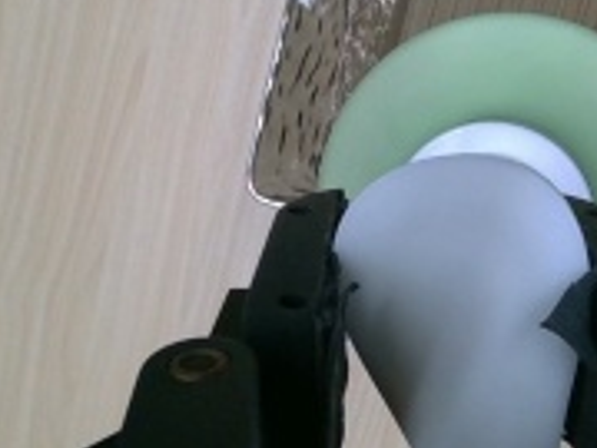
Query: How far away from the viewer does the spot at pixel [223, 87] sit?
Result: 40.3 cm
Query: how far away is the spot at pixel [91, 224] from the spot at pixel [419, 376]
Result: 38.6 cm
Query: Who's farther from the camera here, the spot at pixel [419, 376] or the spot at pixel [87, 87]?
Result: the spot at pixel [87, 87]
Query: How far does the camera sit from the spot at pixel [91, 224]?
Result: 45.1 cm
